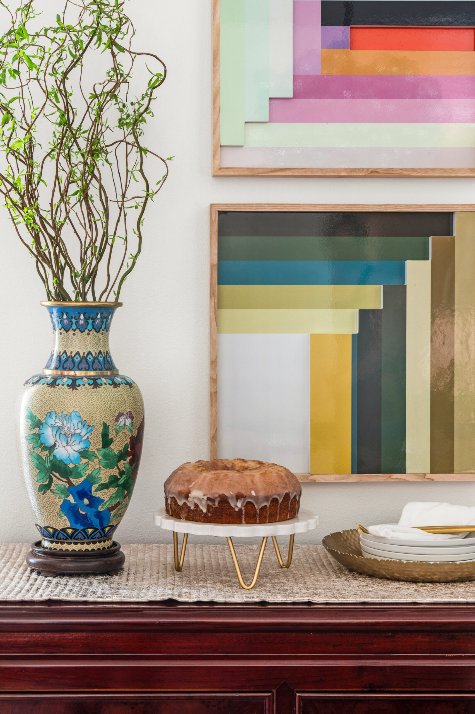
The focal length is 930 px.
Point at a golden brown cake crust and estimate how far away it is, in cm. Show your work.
Position in the image: (233, 492)
Opposite edges: (166, 491), (300, 492)
Size in the image = sqrt((300 - 166)^2 + (492 - 491)^2) = 134 px
Physical size: about 24.2 cm
Distance from the camera = focal length * physical size / size in the image = 930 * 24.2 / 134 = 168.0 cm
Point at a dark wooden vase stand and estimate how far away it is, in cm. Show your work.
Position in the image: (75, 560)
Opposite edges: (26, 560), (124, 561)
Size in the image = sqrt((124 - 26)^2 + (561 - 560)^2) = 98 px
Physical size: about 18.2 cm
Distance from the camera = focal length * physical size / size in the image = 930 * 18.2 / 98 = 172.7 cm
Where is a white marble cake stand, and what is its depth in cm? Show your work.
Position in the image: (238, 533)
Opposite edges: (155, 524), (312, 530)
Size in the image = sqrt((312 - 155)^2 + (530 - 524)^2) = 157 px
Physical size: about 27.9 cm
Distance from the camera = focal length * physical size / size in the image = 930 * 27.9 / 157 = 165.3 cm
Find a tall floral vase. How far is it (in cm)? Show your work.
Position in the image: (80, 443)
Opposite edges: (78, 572), (82, 304)
Size in the image = sqrt((82 - 78)^2 + (572 - 304)^2) = 268 px
Physical size: about 49.8 cm
Distance from the camera = focal length * physical size / size in the image = 930 * 49.8 / 268 = 172.8 cm
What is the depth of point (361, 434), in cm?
203.3
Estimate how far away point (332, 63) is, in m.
2.02
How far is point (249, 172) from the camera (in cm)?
200.9
